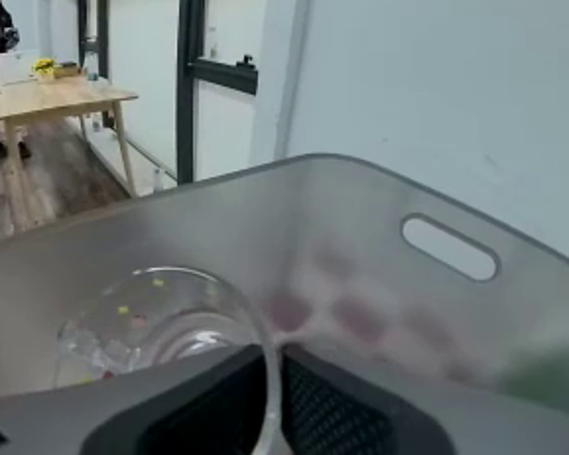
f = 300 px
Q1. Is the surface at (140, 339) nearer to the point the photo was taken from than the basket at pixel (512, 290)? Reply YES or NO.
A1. YES.

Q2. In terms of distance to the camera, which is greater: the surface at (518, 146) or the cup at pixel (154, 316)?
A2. The surface at (518, 146).

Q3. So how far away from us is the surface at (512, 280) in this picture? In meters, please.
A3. Approx. 0.197 m.

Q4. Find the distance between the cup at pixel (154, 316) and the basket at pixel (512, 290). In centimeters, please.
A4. Approx. 24.9 cm.

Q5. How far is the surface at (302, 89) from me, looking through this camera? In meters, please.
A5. Approx. 0.741 m.

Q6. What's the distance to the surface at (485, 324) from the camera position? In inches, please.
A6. Approx. 8.8 in.

